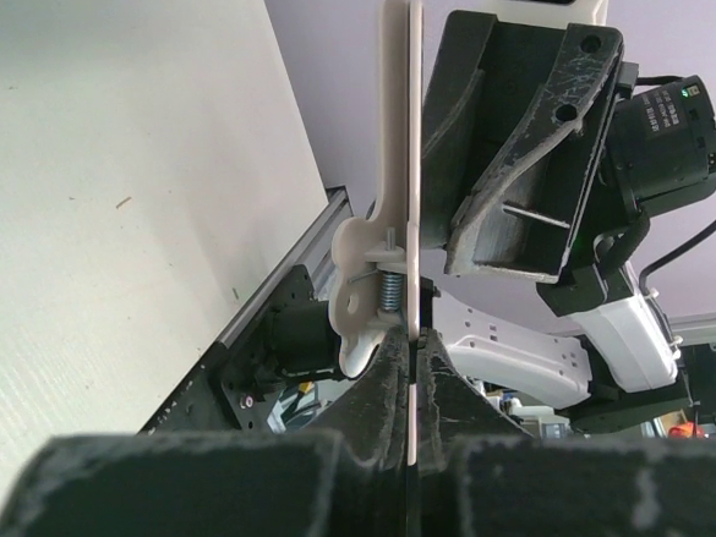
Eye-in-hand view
(1) I wonder if the spot at (296, 7) is further away from the camera than the spot at (3, 483). Write 1 for yes and 0 for no.
Solution: 1
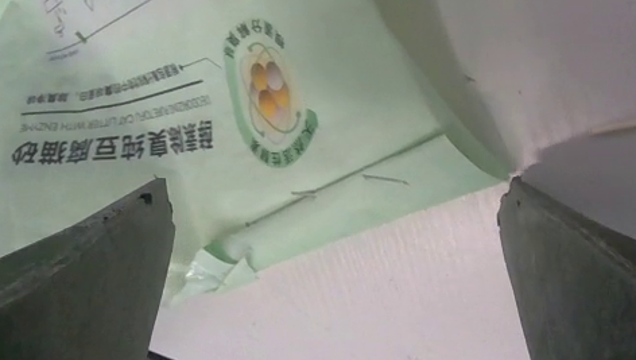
(2) I wonder if the spot at (593, 167) is further away from the camera than the spot at (275, 306). Write 1 for yes and 0 for no.
Solution: 0
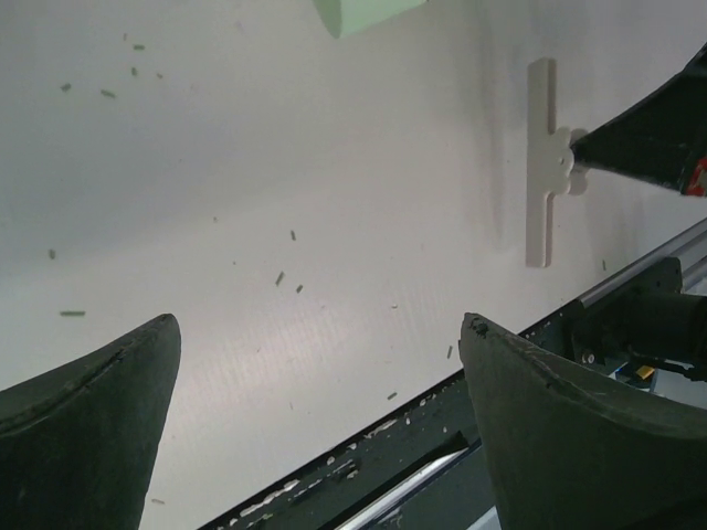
(3) I wonder if the spot at (641, 398) is further away from the camera than the spot at (426, 490). Write 1 for yes and 0 for no.
Solution: 0
